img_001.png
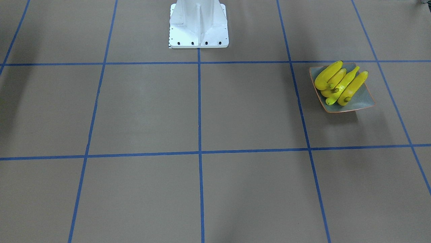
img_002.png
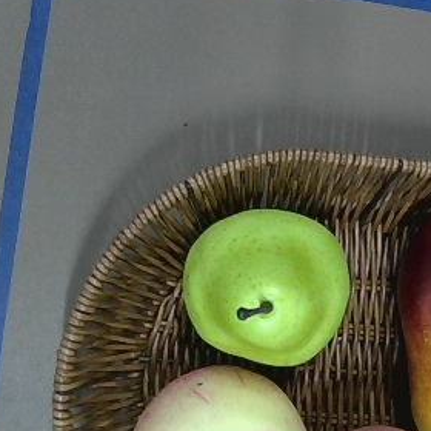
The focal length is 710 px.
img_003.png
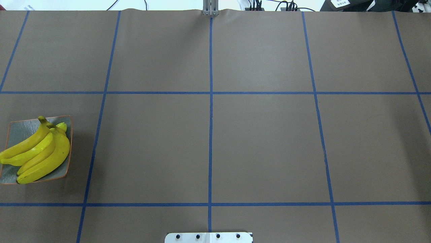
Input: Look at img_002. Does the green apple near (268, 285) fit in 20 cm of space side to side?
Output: yes
